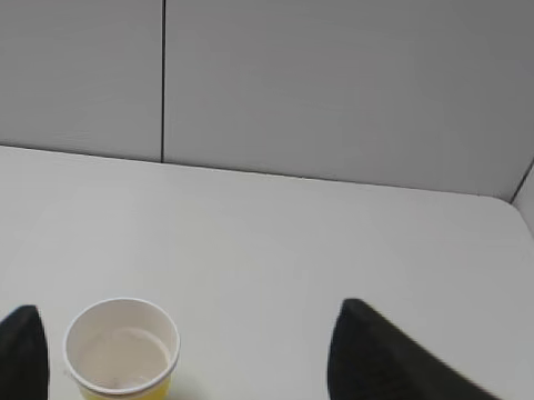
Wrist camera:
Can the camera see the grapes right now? No
From the hand camera, give the cup at x=122, y=371's vertical offset from the gripper centerline. (Unit: centimeters) Count up as positive. -17.5
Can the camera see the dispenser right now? No
